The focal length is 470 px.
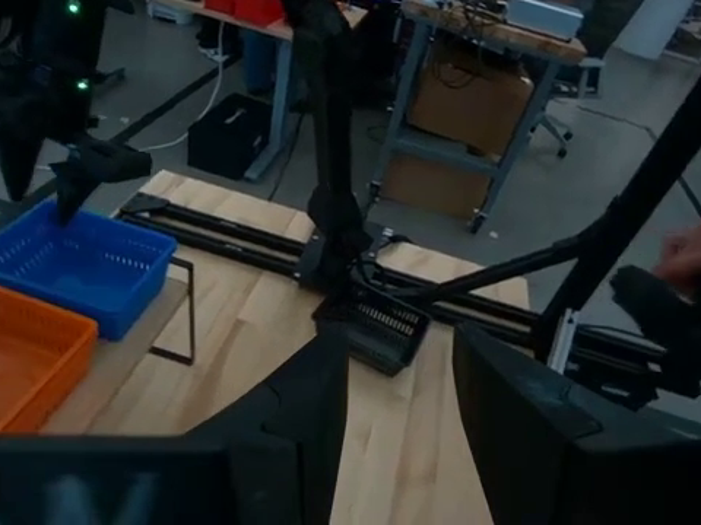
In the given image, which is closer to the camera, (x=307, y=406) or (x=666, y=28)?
(x=307, y=406)

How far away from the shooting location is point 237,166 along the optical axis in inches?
100.20

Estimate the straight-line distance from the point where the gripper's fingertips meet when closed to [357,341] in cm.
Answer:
59.9

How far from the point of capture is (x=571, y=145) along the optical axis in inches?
151.41

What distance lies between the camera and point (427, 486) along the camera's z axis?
580mm

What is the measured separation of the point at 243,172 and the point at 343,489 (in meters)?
2.231

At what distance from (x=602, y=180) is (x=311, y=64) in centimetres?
350.9

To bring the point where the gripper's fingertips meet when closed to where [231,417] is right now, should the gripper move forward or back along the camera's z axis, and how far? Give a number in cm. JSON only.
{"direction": "back", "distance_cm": 4.6}

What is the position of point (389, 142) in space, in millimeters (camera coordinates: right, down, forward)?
(195, -602, 2367)

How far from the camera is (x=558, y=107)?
448.3cm

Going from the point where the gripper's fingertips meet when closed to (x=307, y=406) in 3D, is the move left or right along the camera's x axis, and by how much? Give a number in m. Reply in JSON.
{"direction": "left", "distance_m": 0.019}

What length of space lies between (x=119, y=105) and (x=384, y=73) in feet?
5.566

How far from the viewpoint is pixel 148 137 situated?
2.733 m

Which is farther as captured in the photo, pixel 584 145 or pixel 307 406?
pixel 584 145

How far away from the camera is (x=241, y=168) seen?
255.1 cm

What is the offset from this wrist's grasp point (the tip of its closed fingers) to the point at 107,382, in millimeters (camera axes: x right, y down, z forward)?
(-237, 91, 330)

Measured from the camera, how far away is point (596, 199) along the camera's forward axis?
3.205 meters

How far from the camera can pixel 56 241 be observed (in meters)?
0.530

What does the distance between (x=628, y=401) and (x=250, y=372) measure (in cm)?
64.5

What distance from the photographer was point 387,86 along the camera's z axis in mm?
3216

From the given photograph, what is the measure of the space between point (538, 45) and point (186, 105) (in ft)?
7.173

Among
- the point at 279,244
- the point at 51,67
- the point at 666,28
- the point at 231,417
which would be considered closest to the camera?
the point at 231,417

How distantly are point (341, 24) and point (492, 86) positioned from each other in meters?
1.894

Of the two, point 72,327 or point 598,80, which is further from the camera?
point 598,80

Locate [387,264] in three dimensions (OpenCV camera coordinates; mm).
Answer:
(70, 4, 884)

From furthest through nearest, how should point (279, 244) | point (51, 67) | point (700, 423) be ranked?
point (700, 423) > point (279, 244) > point (51, 67)

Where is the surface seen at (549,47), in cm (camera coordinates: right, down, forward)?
(84.9, -91.7, 198.3)
